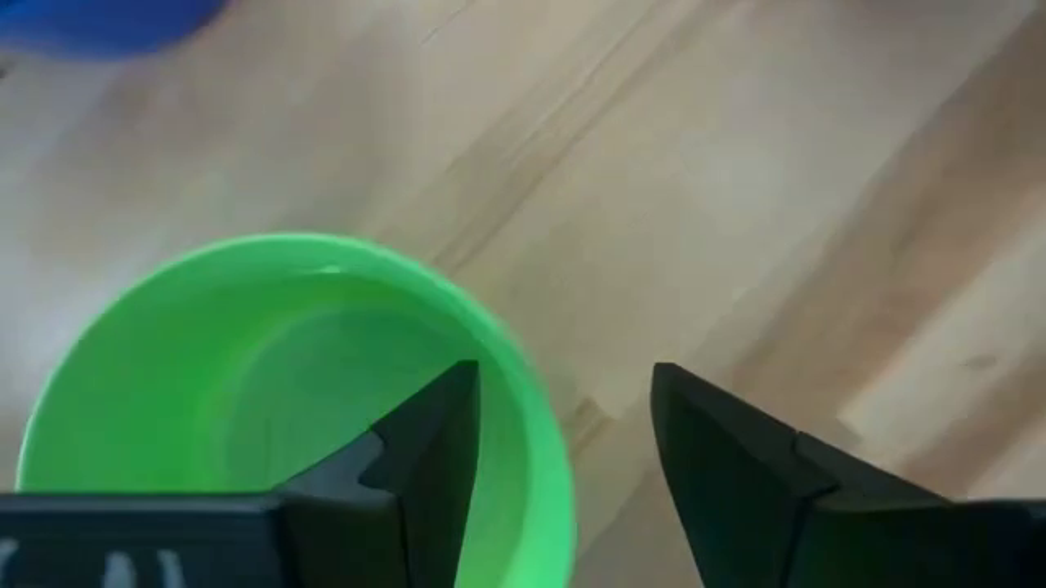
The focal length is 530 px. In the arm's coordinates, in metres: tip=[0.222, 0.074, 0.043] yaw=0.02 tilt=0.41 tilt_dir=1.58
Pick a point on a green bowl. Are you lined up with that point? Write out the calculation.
Green bowl: pixel (281, 335)
Where the gripper would land: (561, 377)
Error right in the image ≈ -0.079 m
Error up in the image ≈ 0.012 m
Image right, in the arm's axes = (cos(yaw), sin(yaw)) = (cos(0.02), sin(0.02)) = (1.000, 0.020)
Image up, in the arm's axes = (-sin(yaw), cos(yaw)) = (-0.020, 1.000)
Move = error right * image right + error up * image up = -0.079 * (1.000, 0.020) + 0.012 * (-0.020, 1.000) = (-0.079, 0.010) m
Goal = tip + move = (0.222, 0.074) + (-0.079, 0.010) = (0.143, 0.084) m
Length of the move = sqrt((-0.079)^2 + 0.010^2) = 0.080 m
Lined up (within 0.02 m)? 0.080 >= 0.02, so no
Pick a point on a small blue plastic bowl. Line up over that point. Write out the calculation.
Small blue plastic bowl: pixel (92, 30)
Where the gripper would land: (561, 377)
Error right in the image ≈ -0.131 m
Error up in the image ≈ 0.097 m
Image right, in the arm's axes = (cos(yaw), sin(yaw)) = (cos(0.02), sin(0.02)) = (1.000, 0.020)
Image up, in the arm's axes = (-sin(yaw), cos(yaw)) = (-0.020, 1.000)
Move = error right * image right + error up * image up = -0.131 * (1.000, 0.020) + 0.097 * (-0.020, 1.000) = (-0.133, 0.094) m
Goal = tip + move = (0.222, 0.074) + (-0.133, 0.094) = (0.089, 0.168) m
Length of the move = sqrt((-0.133)^2 + 0.094^2) = 0.163 m
Lined up before moving (within 0.02 m)? 0.163 >= 0.02, so no
